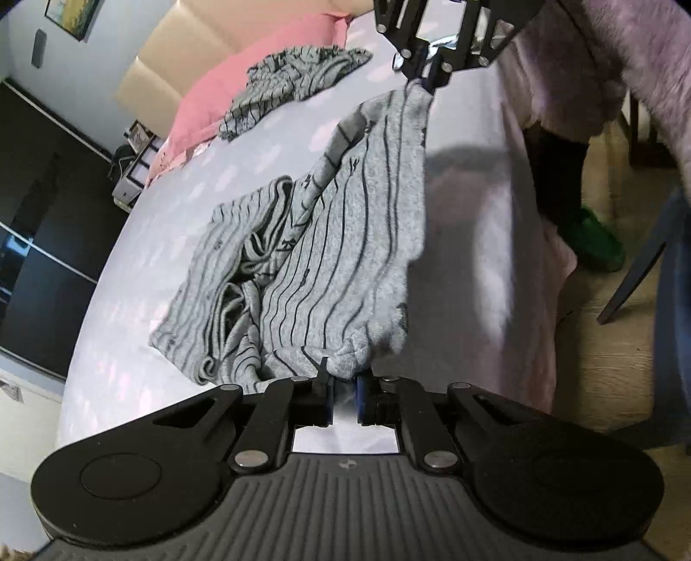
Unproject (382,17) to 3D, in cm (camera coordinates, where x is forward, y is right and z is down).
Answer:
(18.3, 2.9, -21.3)

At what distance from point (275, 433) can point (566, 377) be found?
68.0 cm

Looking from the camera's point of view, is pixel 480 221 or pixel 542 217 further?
pixel 542 217

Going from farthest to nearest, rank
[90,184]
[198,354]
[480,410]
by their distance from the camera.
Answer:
[90,184], [198,354], [480,410]

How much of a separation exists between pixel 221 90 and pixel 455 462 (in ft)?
3.577

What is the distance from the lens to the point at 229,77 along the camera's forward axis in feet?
2.634

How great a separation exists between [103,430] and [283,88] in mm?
856

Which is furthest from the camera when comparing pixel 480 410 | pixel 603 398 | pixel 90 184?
pixel 90 184

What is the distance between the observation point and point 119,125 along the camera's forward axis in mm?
1601

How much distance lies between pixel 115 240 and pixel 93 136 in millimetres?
891

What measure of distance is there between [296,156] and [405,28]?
297 mm

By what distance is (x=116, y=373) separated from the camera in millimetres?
558

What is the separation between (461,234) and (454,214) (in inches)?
1.01

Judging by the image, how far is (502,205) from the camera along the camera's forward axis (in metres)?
0.260

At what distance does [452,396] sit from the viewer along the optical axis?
0.089 meters

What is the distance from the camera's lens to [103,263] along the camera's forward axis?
1.906 metres

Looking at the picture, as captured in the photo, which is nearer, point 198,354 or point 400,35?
point 400,35

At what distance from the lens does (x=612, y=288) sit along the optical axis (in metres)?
0.536

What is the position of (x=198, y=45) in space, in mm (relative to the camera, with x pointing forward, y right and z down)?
(935, -607, -1013)

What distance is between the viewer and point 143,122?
141.4 cm

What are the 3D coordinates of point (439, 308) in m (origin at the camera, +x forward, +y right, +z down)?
(0.240, 0.072, 0.014)

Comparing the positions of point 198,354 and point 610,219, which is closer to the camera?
point 198,354

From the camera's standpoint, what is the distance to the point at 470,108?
0.327 m
